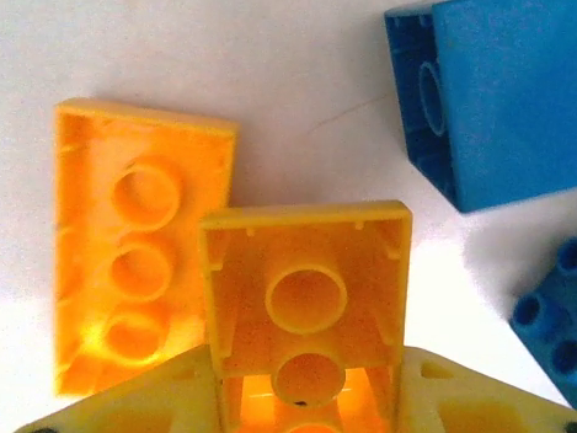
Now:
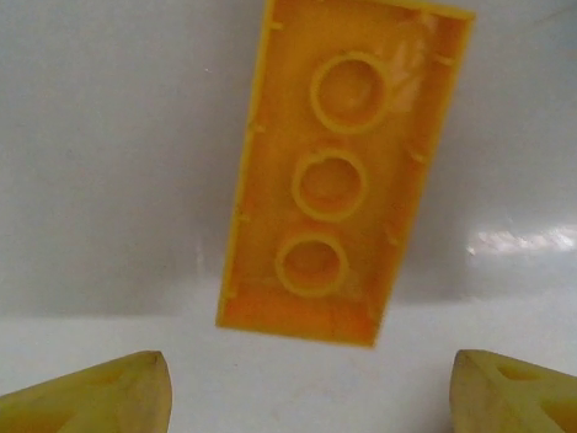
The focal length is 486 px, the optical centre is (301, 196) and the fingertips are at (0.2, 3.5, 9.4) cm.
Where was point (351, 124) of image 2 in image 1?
[147, 223]
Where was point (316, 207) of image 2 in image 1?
[129, 290]
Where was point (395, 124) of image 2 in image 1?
[185, 221]
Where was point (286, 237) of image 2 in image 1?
[110, 315]
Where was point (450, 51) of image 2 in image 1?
[221, 162]
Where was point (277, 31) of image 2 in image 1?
[69, 152]
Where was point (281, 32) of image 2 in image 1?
[73, 152]
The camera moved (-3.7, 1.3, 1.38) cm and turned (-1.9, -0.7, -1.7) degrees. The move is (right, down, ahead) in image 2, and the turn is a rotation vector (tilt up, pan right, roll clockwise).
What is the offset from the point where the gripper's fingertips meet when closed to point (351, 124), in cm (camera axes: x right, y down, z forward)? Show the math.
In image 1: (147, 223)
Lens distortion: small
Corrected for the turn = (147, 223) rotated by (1.9, 0.7, 1.7) degrees = (153, 202)
Shift in x = 153 - 351 = -198 px
Pixels from centre = 153 - 301 = -148 px
Depth = (focal length × move right - pixels from centre × move ahead) / shift = (486 × (-3.7) - (-148) × 1.38) / (-198) = (-1798.2 - (-204.24)) / (-198) = -1593.96 / (-198) = 8.1 cm
Right of the camera = (x - centre x) × depth / focal length = (351 - 301) × 8.1 / 486 = 0.8 cm
Down from the camera = (y - centre y) × depth / focal length = (124 - 196) × 8.1 / 486 = -1.2 cm
Offset = (right, down, depth) - fingertips = (0.8, -1.2, 8.1) - (0.2, 3.5, 9.4) = (0.6, -4.7, -1.3) cm
Between the fingers? no
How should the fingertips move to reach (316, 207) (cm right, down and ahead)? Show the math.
In image 1: (129, 290)
Lens distortion: small
Corrected for the turn = (129, 290) rotated by (1.9, 0.7, 1.7) degrees = (134, 268)
Shift in x = 134 - 316 = -182 px
Pixels from centre = 134 - 301 = -167 px
Depth = (focal length × move right - pixels from centre × move ahead) / shift = (486 × (-3.7) - (-167) × 1.38) / (-182) = (-1798.2 - (-230.46)) / (-182) = -1567.74 / (-182) = 8.6 cm
Right of the camera = (x - centre x) × depth / focal length = (316 - 301) × 8.6 / 486 = 0.3 cm
Down from the camera = (y - centre y) × depth / focal length = (207 - 196) × 8.6 / 486 = 0.2 cm
Offset = (right, down, depth) - fingertips = (0.3, 0.2, 8.6) - (0.2, 3.5, 9.4) = (0.1, -3.3, -0.8) cm
Between the fingers? no
